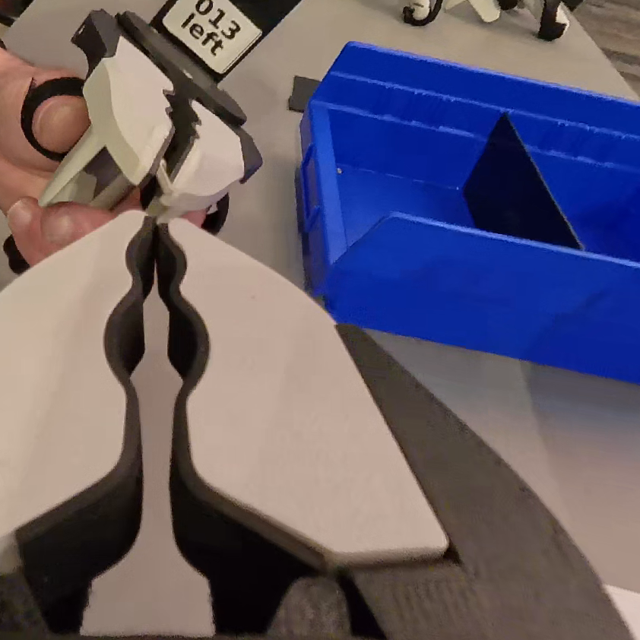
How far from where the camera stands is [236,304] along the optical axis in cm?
10.0

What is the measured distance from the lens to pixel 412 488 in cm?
7.9

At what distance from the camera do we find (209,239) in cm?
11.5

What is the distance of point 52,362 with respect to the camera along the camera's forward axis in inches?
3.21

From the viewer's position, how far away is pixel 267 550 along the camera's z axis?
0.071 m

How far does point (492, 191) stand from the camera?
1.716 ft

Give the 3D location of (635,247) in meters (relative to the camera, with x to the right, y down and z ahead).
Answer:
(0.240, -0.063, 0.579)

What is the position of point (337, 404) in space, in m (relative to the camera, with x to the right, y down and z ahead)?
(0.001, 0.011, 0.087)

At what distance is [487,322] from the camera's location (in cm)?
41.5

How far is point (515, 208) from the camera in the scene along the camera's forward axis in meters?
0.488

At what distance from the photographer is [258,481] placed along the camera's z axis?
74mm

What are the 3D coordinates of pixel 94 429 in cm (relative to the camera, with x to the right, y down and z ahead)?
(-2.9, 1.4, 7.5)
